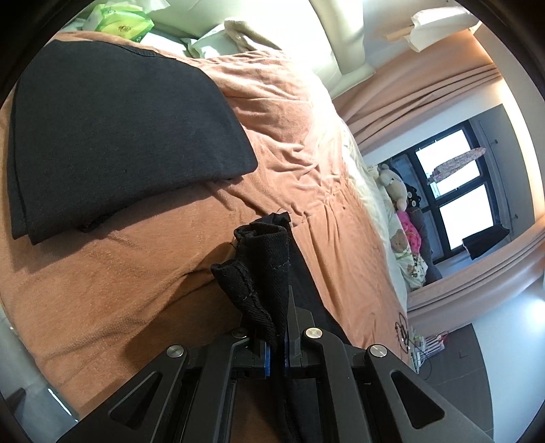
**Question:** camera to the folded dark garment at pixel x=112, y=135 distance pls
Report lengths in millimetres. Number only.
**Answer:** 103

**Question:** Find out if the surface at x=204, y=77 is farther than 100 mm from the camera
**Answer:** yep

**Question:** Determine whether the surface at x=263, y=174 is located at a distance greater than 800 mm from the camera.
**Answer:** nope

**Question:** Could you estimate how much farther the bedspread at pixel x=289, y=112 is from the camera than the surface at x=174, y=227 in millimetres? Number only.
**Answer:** 206

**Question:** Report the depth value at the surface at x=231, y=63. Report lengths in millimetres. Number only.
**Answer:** 308

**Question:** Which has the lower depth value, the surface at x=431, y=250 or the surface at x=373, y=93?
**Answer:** surface at x=373, y=93

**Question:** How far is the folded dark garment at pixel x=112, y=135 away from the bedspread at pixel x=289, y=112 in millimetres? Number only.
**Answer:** 364

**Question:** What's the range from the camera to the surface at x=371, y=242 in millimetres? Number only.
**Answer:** 828

